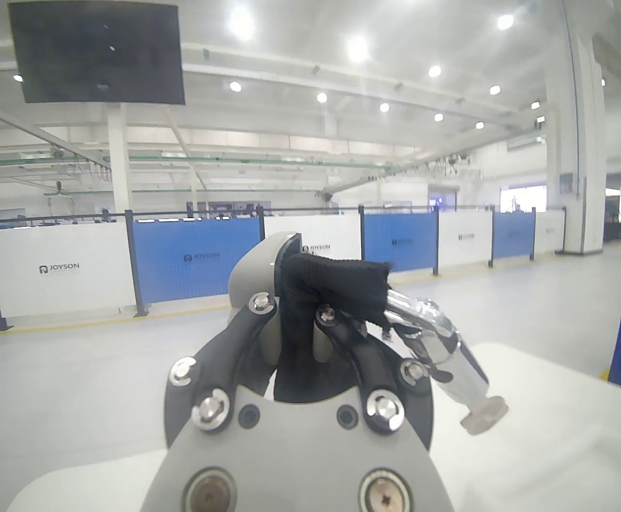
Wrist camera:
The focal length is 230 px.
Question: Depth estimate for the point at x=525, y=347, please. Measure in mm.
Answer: 1736 mm

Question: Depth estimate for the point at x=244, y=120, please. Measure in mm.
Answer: 6396 mm

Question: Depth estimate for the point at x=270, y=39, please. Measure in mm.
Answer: 4565 mm

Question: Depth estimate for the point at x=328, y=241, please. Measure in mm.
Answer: 3150 mm

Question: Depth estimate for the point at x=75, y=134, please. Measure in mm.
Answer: 6296 mm

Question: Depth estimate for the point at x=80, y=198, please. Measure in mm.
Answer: 6587 mm

